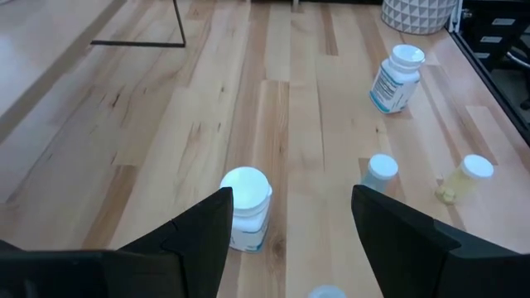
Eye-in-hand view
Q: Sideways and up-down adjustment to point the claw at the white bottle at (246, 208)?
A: left 26 mm; down 53 mm
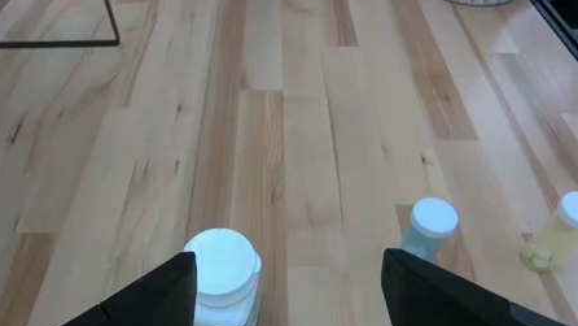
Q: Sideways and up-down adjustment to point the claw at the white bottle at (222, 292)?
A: left 24 mm; down 57 mm
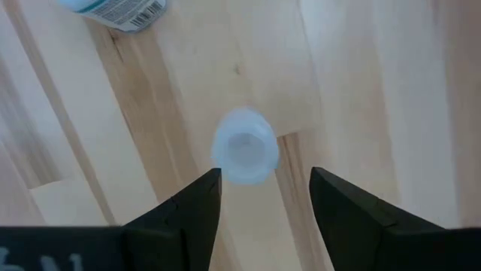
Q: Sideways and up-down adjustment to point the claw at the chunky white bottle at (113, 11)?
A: left 76 mm; up 72 mm
